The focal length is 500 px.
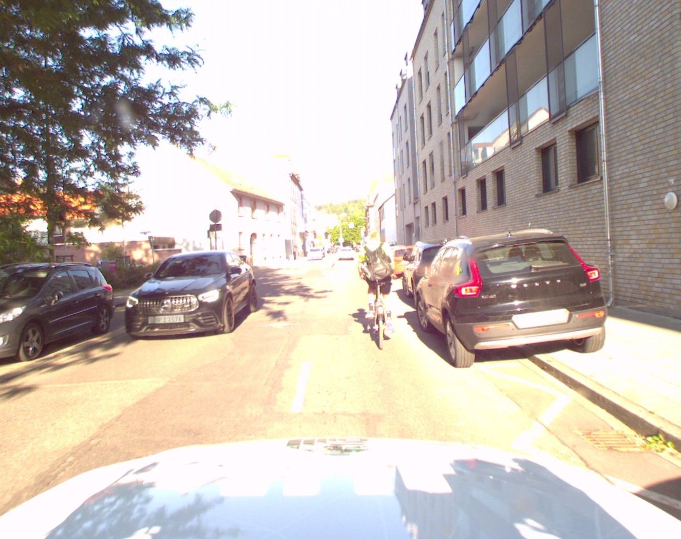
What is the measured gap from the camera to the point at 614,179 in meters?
9.67

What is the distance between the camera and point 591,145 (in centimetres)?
1095

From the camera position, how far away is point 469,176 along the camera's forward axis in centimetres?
2054

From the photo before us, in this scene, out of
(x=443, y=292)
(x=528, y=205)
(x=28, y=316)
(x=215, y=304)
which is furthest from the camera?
(x=528, y=205)

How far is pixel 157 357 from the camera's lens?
7.48 metres

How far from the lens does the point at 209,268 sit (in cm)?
1271

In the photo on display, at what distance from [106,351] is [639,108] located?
10.1m

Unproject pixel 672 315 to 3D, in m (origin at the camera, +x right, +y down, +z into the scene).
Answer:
(5.31, 0.71, 8.28)

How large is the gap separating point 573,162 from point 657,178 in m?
3.25

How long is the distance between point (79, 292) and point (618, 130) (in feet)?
34.8

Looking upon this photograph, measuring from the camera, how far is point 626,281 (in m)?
9.52

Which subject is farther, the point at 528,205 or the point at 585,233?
the point at 528,205

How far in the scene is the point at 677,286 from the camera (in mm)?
8083

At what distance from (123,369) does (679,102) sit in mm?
9090

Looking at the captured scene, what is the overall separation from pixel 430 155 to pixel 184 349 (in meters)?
24.5

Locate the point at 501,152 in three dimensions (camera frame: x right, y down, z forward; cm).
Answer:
(521, -377, 1630)

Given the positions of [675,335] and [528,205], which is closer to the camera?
[675,335]

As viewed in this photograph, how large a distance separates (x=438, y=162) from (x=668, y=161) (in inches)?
764

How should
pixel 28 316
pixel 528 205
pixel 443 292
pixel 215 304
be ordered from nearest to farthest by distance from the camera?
1. pixel 443 292
2. pixel 28 316
3. pixel 215 304
4. pixel 528 205

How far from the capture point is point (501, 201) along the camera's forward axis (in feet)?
57.3

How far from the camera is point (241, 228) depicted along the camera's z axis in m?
44.6

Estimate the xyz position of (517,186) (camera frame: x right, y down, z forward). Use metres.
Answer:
(5.27, -2.46, 15.01)

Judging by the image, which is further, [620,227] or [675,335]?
[620,227]
